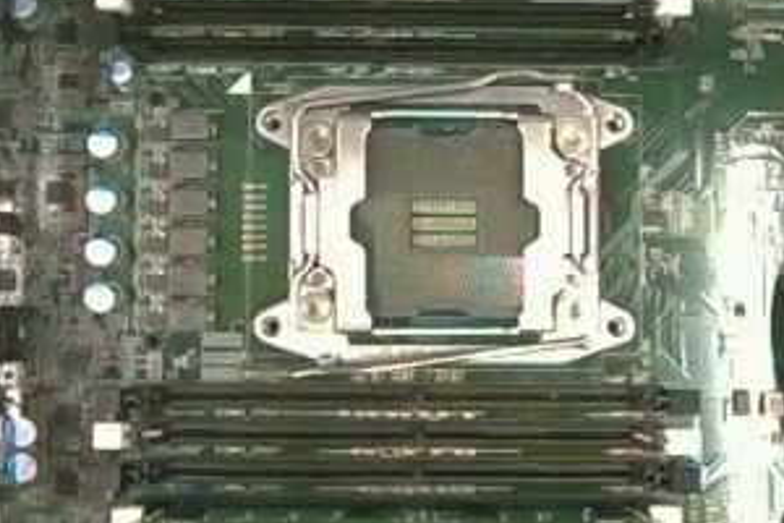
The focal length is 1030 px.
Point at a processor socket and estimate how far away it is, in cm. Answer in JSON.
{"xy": [442, 200], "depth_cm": 28.3}
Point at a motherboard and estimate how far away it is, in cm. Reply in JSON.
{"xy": [338, 312], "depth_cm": 27.8}
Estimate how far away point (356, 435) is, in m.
0.281
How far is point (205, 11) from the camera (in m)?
0.284
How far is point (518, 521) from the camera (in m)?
0.282
